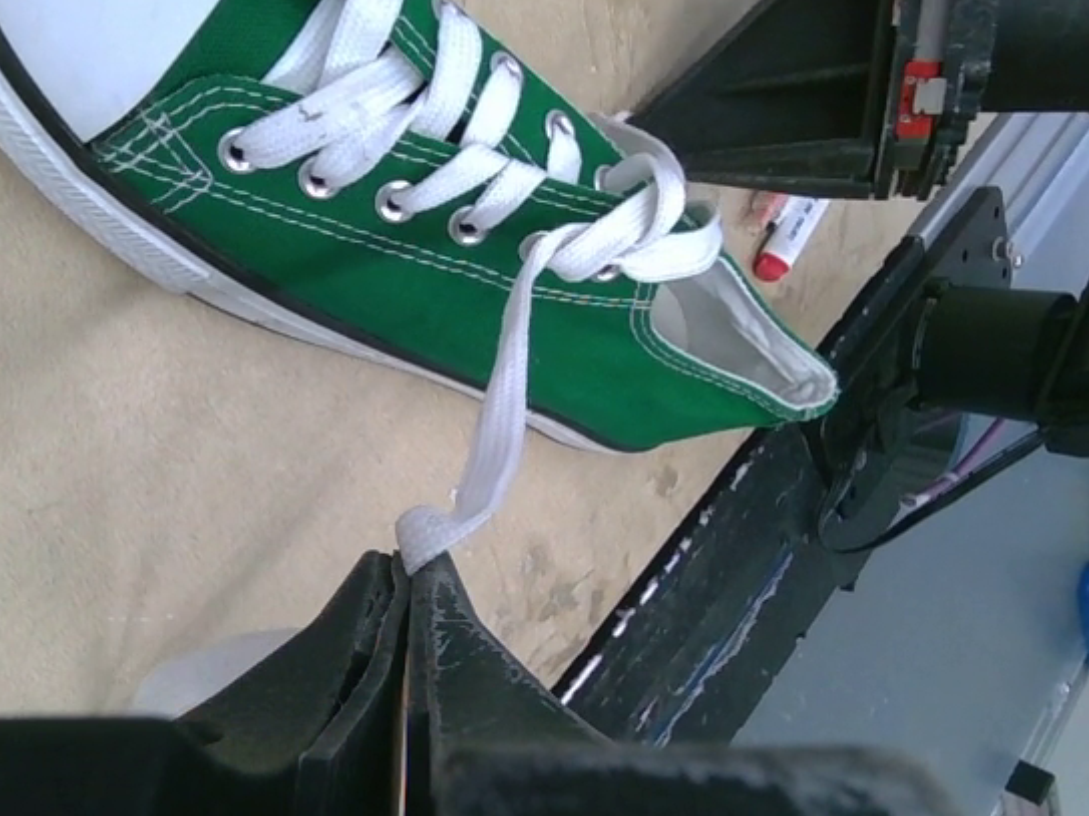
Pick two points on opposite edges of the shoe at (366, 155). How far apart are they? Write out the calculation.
Real size ~ 8.7 cm
Edge pixels: (214, 306), (487, 37)
Size in pixels = sqrt((487 - 214)**2 + (306 - 37)**2) = 383 px
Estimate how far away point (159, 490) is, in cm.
21.3
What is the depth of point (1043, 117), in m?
0.508
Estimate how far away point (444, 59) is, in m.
0.167
